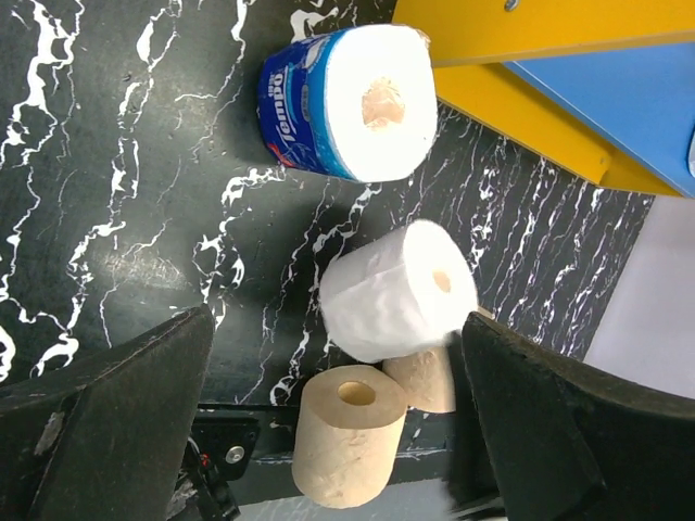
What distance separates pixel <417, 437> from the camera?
Approximately 639 mm.

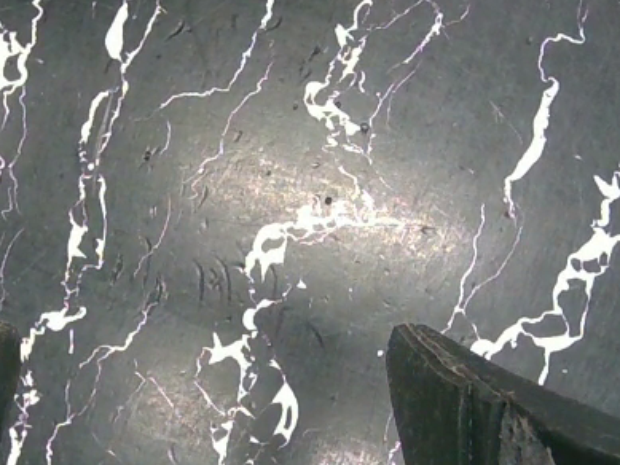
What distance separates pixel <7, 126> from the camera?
Approximately 292 mm.

